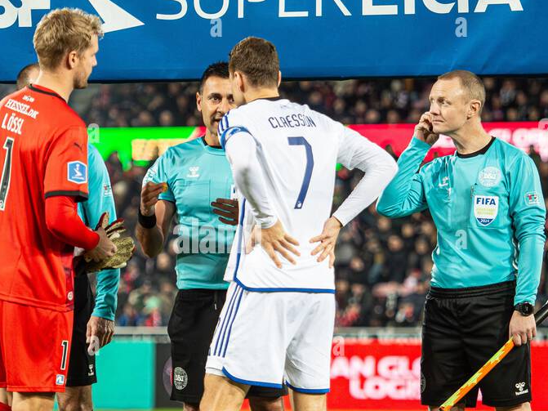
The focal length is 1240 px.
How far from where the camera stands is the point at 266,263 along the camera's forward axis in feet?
17.5

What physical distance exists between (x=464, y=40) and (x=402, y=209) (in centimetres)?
88

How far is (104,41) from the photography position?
20.8 feet

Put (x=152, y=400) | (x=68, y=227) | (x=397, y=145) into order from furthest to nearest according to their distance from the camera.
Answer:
(x=397, y=145)
(x=152, y=400)
(x=68, y=227)

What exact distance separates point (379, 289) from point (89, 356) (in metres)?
13.9

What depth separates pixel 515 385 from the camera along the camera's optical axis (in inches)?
236

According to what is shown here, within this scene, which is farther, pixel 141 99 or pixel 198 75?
pixel 141 99

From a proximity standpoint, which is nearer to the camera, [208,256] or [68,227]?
[68,227]

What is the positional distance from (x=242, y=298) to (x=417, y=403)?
464 inches

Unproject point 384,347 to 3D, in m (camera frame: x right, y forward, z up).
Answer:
(1.52, 17.06, -1.96)

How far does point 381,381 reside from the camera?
17050 mm

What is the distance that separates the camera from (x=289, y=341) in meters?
5.39

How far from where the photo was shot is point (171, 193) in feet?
20.5

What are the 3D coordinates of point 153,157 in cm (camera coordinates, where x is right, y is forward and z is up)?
(-218, 2231, 87)

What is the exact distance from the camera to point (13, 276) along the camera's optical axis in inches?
210

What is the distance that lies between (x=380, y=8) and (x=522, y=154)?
1.00 meters

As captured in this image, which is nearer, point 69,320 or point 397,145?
point 69,320

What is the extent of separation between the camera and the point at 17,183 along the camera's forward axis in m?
5.39

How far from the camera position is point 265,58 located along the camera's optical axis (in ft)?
18.0

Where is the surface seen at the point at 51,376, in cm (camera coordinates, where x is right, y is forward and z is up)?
(-98, 536, -75)

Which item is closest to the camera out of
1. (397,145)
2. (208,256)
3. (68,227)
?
(68,227)

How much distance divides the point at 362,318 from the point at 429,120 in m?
13.2

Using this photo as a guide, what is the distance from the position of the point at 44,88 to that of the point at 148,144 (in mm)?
16941
